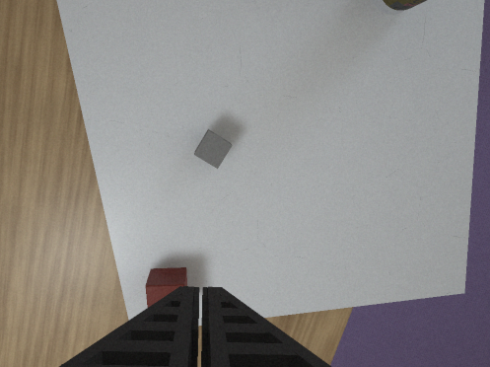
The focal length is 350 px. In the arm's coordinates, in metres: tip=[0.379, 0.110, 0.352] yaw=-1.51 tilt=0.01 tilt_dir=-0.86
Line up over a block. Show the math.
Block: pixel (213, 149)
Where the gripper would land: (201, 162)
Gap right in the picture ≈ 0.011 m
Gap up in the picture ≈ 0.017 m
Picture right, in the arm's axes = (cos(yaw), sin(yaw)) = (cos(-1.51), sin(-1.51)) = (0.061, -0.998)
Picture up, in the arm's axes = (-sin(yaw), cos(yaw)) = (0.998, 0.061)
Move = gap right · picture right + gap up · picture up = 0.011 · (0.061, -0.998) + 0.017 · (0.998, 0.061) = (0.018, -0.010) m
Target = tip + move = (0.379, 0.110) + (0.018, -0.010) = (0.397, 0.100) m
Length of the move = √(0.018² + (-0.010)²) = 0.021 m
Lined up to begin with (within 0.02 m)? 0.021 ≥ 0.02, so no
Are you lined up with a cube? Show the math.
Cube: pixel (164, 282)
Where the gripper would land: (201, 162)
Gap right in the picture ≈ -0.037 m
Gap up in the picture ≈ -0.125 m
Picture right, in the arm's axes = (cos(yaw), sin(yaw)) = (cos(-1.51), sin(-1.51)) = (0.061, -0.998)
Picture up, in the arm's axes = (-sin(yaw), cos(yaw)) = (0.998, 0.061)
Move = gap right · picture right + gap up · picture up = -0.037 · (0.061, -0.998) + (-0.125) · (0.998, 0.061) = (-0.127, 0.029) m
Target = tip + move = (0.379, 0.110) + (-0.127, 0.029) = (0.252, 0.139) m
Length of the move = √((-0.127)² + 0.029²) = 0.130 m
Lined up (within 0.02 m)? 0.130 ≥ 0.02, so no
